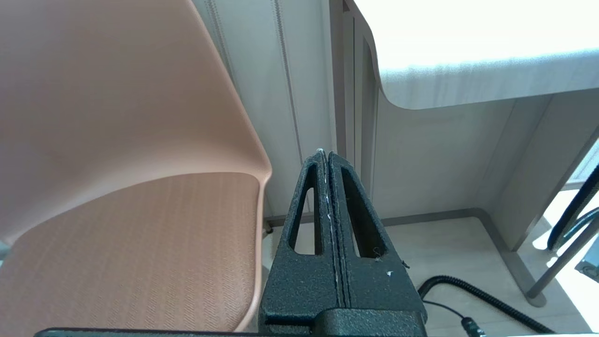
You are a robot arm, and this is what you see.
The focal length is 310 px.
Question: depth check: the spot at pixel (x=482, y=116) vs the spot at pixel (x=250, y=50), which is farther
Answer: That would be the spot at pixel (x=482, y=116).

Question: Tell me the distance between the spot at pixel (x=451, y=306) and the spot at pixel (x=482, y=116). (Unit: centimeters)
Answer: Approximately 49.2 cm.

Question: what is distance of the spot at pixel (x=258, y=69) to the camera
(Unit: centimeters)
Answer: Looks like 61.6 cm.

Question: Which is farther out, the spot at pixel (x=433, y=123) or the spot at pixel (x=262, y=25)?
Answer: The spot at pixel (x=433, y=123) is more distant.

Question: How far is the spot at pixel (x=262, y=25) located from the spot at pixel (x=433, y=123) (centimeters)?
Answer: They're about 47.9 cm apart.

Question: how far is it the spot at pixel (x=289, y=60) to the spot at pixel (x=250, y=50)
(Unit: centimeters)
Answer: 7.9 cm or so.

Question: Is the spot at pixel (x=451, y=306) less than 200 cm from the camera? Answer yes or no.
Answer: yes

